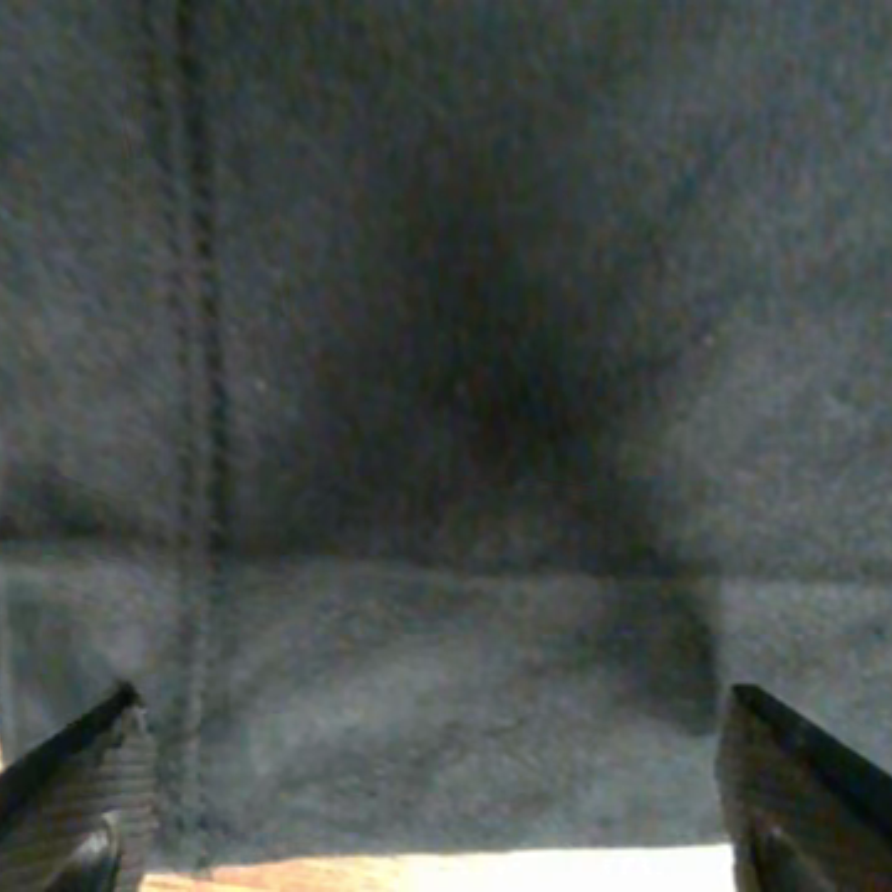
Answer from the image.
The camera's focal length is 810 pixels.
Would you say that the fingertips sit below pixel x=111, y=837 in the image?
No.
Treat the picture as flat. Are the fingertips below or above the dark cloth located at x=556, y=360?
Below.
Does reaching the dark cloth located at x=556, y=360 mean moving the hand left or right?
Right.
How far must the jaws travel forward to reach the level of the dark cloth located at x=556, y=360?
About 1.0 centimetres.
